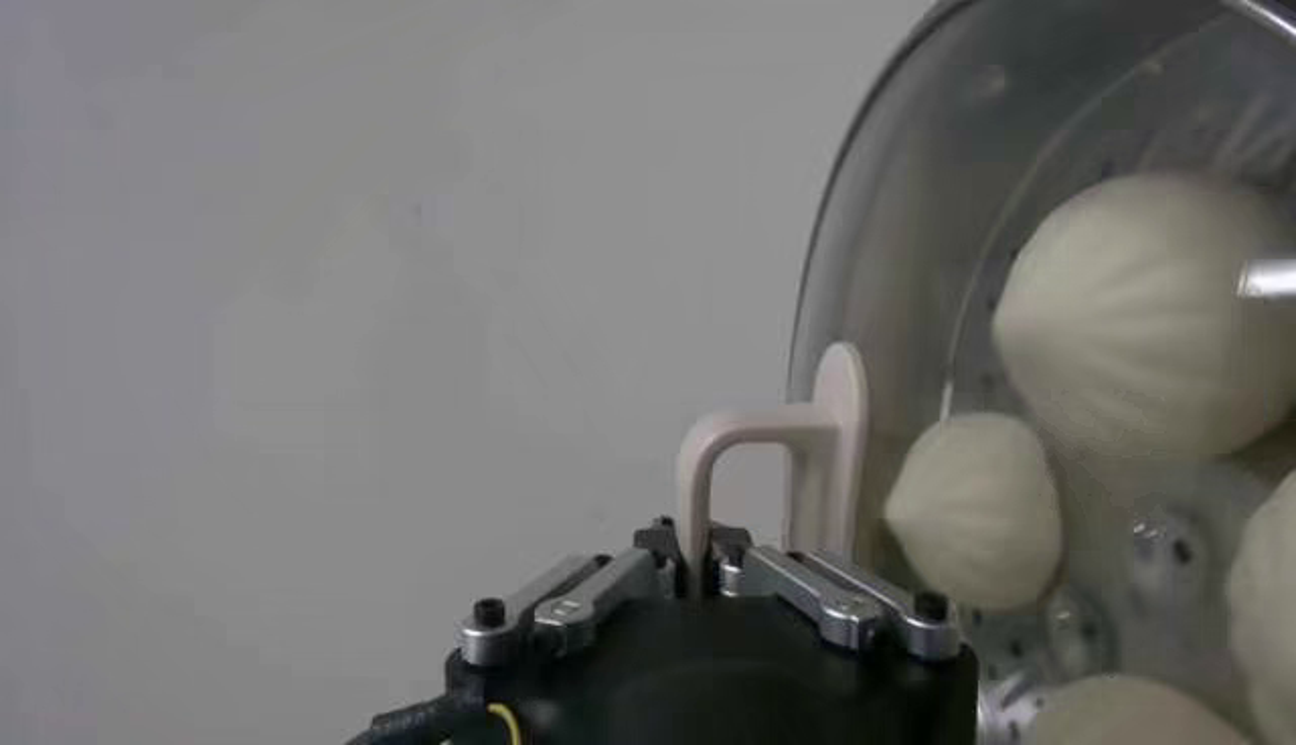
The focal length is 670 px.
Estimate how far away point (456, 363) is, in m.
0.487
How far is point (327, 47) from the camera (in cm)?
46.0
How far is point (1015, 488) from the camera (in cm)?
23.1
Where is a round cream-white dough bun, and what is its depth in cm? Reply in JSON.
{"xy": [968, 513], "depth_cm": 23.9}
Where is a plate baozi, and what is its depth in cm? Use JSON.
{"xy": [1114, 709], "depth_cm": 18.7}
